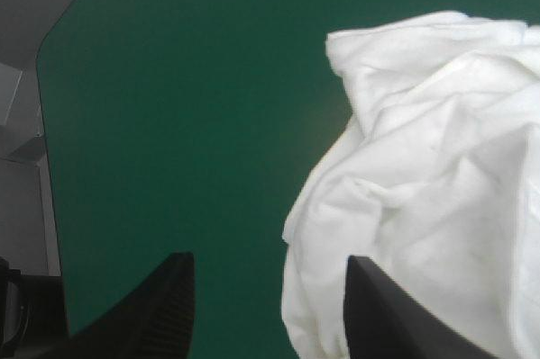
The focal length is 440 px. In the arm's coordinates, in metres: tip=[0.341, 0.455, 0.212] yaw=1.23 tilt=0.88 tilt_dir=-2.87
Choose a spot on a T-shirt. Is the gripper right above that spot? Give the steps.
T-shirt: pixel (426, 171)
Spot straight below the gripper: (408, 301)
Error right in the picture ≈ 0.018 m
Error up in the picture ≈ 0.059 m
Picture right, in the arm's axes = (cos(yaw), sin(yaw)) = (cos(1.23), sin(1.23)) = (0.334, 0.942)
Picture up, in the arm's axes = (-sin(yaw), cos(yaw)) = (-0.942, 0.334)
Move = error right × picture right + error up × picture up = 0.018 × (0.334, 0.942) + 0.059 × (-0.942, 0.334) = (-0.050, 0.037) m
Goal = tip + move = (0.341, 0.455) + (-0.050, 0.037) = (0.291, 0.492) m
Length of the move = √((-0.050)² + 0.037²) = 0.062 m
Lined up (within 0.02 m)? 0.062 ≥ 0.02, so no
